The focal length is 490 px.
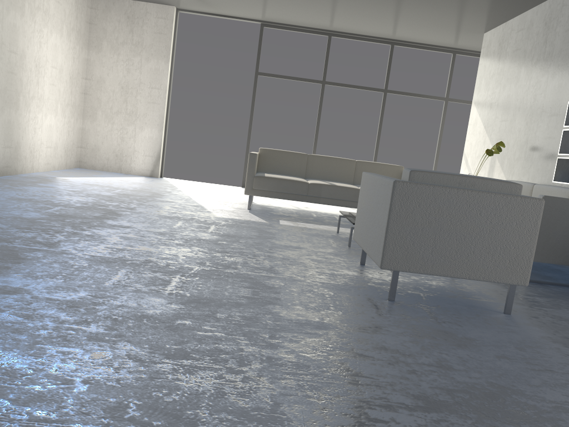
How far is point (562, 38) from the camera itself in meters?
4.66

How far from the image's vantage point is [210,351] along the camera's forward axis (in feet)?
5.20

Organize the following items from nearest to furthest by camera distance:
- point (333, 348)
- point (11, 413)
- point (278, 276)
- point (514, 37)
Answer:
point (11, 413) < point (333, 348) < point (278, 276) < point (514, 37)

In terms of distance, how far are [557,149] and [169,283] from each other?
389 centimetres

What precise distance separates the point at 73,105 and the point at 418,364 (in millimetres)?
6576

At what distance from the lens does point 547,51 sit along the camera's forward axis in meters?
4.90

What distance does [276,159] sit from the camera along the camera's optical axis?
5.68 metres

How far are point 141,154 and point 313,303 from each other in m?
5.77

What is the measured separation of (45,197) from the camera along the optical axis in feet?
14.0

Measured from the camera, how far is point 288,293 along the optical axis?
2330 mm

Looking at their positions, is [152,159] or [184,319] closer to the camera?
[184,319]

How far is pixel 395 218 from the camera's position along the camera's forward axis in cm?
236

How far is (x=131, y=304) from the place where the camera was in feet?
6.30

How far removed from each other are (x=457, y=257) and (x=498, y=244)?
8.2 inches

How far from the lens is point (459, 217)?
2.37m

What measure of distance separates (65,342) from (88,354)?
0.11 meters

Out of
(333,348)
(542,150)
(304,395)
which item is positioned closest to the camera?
(304,395)

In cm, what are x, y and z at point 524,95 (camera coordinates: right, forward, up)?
(255, 522, 125)

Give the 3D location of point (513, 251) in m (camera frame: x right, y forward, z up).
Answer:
(1.12, 2.40, -0.18)

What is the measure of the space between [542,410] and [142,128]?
6.79 meters

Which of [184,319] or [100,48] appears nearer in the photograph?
[184,319]

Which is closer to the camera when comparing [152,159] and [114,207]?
[114,207]

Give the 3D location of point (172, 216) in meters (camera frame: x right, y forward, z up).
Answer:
(-0.94, 4.13, -0.02)
